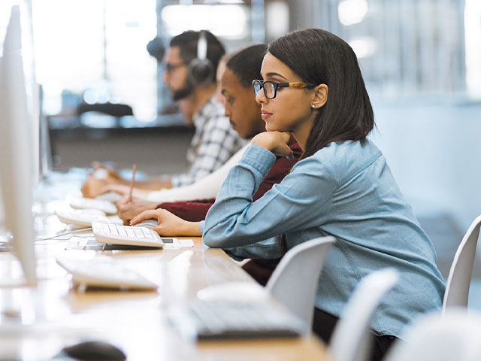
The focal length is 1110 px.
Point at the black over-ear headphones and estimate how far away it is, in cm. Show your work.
Pixel: (201, 63)
Opposite edges: (200, 84), (203, 30)
Apparent size = sqrt((203 - 200)^2 + (84 - 30)^2) = 54 px
Actual size ≈ 21.7 cm
Distance from the camera = focal length * actual size / apparent size = 1110 * 21.7 / 54 = 446.1 cm
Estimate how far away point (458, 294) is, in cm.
232.8
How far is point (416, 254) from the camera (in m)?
2.43
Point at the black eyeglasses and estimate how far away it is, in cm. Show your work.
Pixel: (274, 86)
Opposite edges: (254, 88), (314, 85)
Apparent size = sqrt((314 - 254)^2 + (88 - 85)^2) = 60 px
Actual size ≈ 14.0 cm
Distance from the camera = focal length * actual size / apparent size = 1110 * 14.0 / 60 = 259.0 cm
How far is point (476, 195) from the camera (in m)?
5.46
